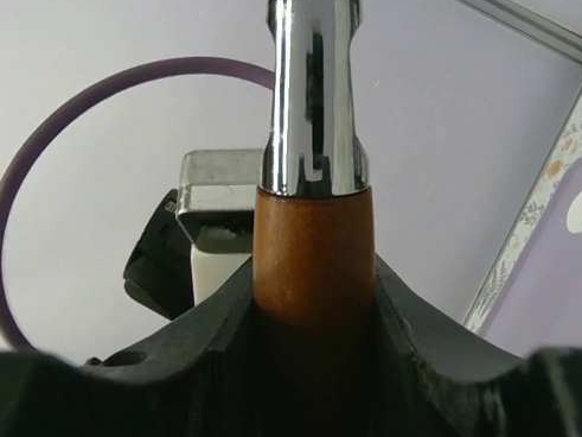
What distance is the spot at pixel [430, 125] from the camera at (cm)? ~82.9 cm
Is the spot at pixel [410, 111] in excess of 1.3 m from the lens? no
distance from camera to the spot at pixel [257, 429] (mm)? ~121 mm
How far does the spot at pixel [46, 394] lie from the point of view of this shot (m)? ~0.041 m
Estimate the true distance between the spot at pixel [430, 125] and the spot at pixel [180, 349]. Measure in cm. ~80.7 cm
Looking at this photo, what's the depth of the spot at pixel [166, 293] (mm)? ~269 mm
